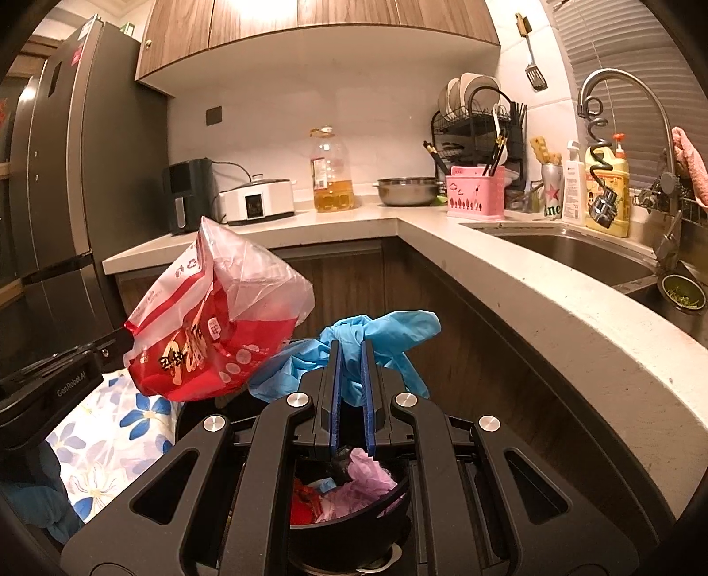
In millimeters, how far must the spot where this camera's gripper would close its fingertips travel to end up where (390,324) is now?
24

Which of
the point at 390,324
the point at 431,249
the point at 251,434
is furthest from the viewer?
the point at 431,249

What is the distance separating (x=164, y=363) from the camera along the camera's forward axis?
145mm

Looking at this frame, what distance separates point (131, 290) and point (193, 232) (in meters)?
0.337

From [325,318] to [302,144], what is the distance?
0.806 meters

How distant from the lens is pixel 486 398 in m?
0.316

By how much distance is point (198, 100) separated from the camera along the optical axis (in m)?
0.956

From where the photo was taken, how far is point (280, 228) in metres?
0.660

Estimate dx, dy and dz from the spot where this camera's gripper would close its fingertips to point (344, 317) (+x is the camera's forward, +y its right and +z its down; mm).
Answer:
(643, -18, 64)

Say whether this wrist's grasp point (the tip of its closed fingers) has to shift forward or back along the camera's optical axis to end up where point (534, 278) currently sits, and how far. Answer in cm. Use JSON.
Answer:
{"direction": "forward", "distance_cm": 7.5}

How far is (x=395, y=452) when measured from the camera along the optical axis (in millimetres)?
62

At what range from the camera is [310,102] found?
103.0 cm

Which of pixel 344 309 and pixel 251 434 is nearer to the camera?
pixel 251 434

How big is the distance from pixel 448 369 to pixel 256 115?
4.122ft

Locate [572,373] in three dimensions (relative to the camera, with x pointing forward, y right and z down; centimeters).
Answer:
(13.3, 15.6, 6.5)

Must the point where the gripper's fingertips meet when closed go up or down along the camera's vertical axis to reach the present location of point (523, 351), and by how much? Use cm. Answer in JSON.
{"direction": "down", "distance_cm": 3.7}

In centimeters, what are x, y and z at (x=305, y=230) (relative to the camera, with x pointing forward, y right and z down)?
(66.5, -11.4, -13.0)

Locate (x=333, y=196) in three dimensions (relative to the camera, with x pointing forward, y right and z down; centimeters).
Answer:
(96.9, -6.4, -32.0)

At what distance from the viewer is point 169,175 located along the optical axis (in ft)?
2.806

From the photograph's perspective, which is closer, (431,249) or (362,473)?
(362,473)

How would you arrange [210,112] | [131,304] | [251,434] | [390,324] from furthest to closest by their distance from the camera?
[210,112] > [131,304] > [390,324] > [251,434]

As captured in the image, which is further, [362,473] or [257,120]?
[257,120]

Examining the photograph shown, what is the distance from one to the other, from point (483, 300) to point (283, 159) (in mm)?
1109

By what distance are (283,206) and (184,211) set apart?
410 mm

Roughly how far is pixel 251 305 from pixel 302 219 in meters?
0.749

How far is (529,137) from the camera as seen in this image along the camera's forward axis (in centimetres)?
73.3

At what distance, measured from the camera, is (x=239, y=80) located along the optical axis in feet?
3.114
